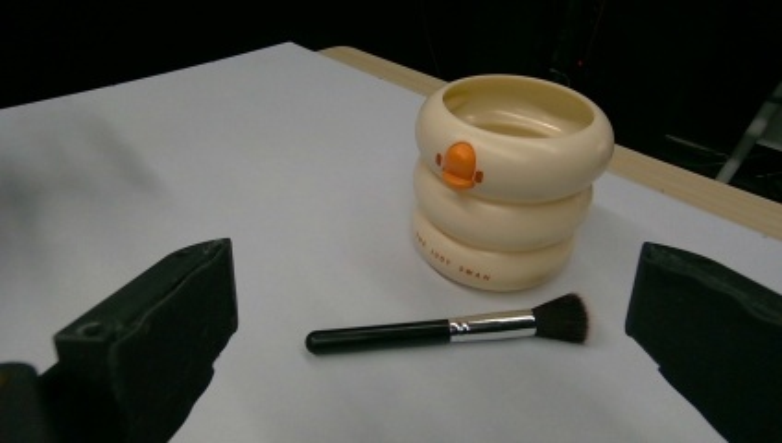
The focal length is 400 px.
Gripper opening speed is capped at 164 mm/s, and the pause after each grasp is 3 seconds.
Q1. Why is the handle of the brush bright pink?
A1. It isn't pink; the handle is black.

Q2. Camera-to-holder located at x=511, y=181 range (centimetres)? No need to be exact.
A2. 18 cm

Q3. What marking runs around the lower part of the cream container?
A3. There is small reddish-brown lettering printed along its bottom ring.

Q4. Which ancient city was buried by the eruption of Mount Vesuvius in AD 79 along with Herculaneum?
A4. The Roman city of Pompeii was buried by that eruption.

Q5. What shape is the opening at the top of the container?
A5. Round

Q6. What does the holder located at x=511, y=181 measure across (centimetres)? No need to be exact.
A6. 9 cm

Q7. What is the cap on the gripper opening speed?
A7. 164 mm/s

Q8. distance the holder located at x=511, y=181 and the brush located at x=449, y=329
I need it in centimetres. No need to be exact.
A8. 8 cm

